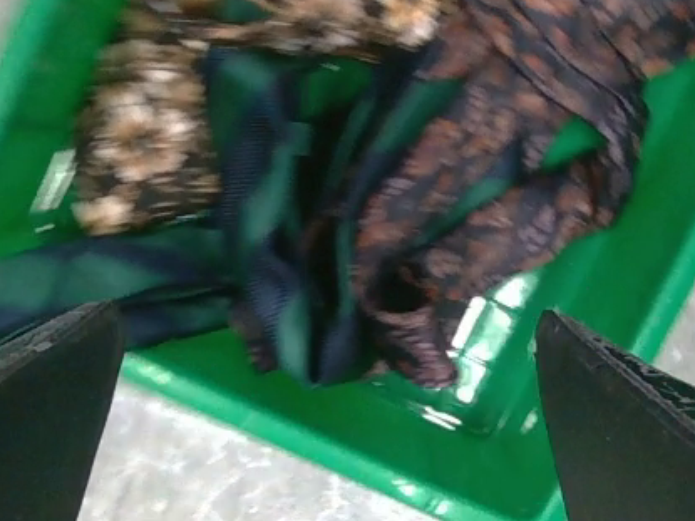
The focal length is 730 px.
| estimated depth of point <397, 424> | 29.5 centimetres |
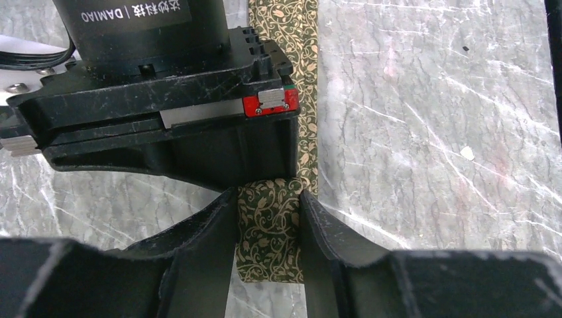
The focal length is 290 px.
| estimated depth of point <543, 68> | 22.1 centimetres |
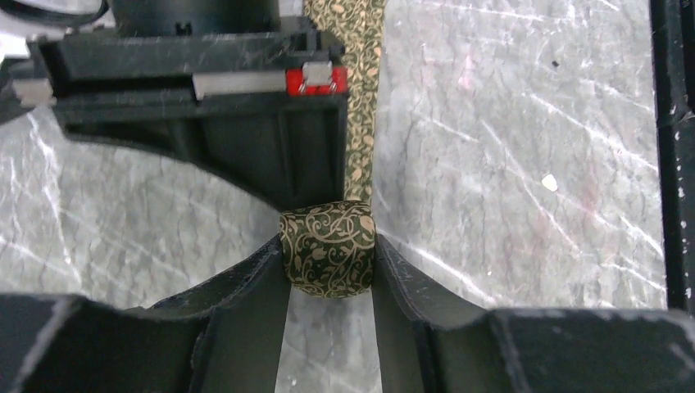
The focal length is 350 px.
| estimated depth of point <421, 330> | 5.0 centimetres |
